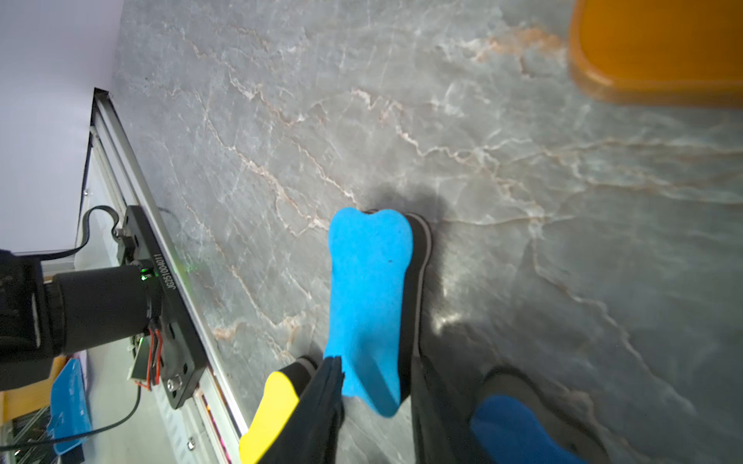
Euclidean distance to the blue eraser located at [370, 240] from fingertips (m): 0.046
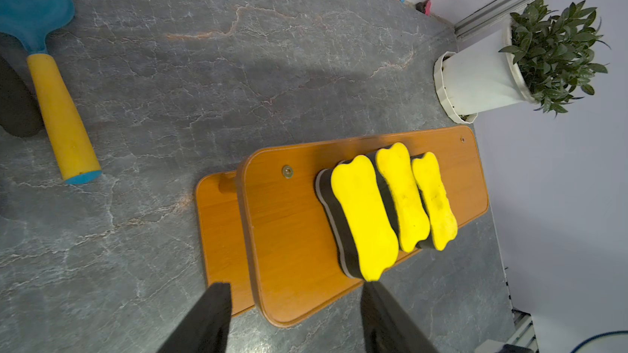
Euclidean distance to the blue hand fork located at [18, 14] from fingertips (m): 0.294
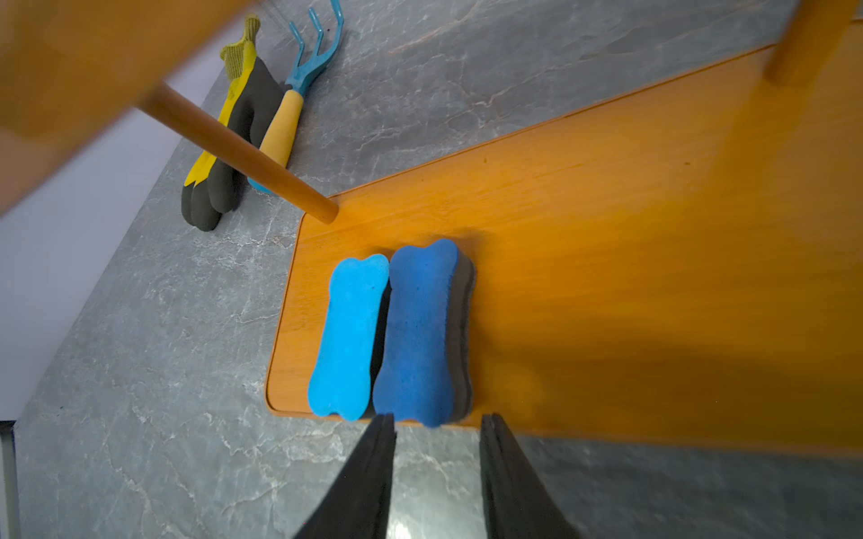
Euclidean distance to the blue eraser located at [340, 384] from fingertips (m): 0.056
